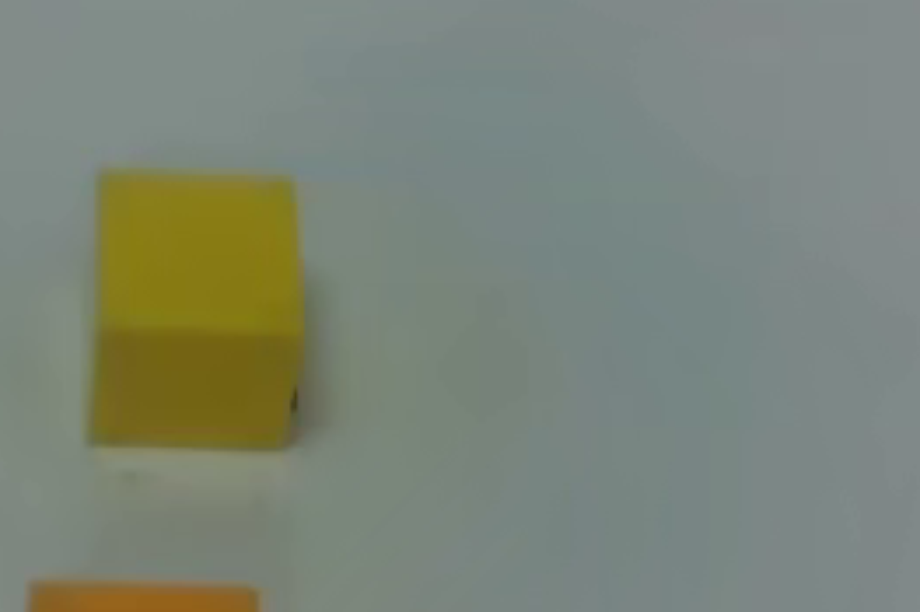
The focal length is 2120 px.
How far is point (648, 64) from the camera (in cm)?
52.6
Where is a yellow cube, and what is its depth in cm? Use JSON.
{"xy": [194, 299], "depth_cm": 40.5}
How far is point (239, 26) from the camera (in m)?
0.511
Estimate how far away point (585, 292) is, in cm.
47.6
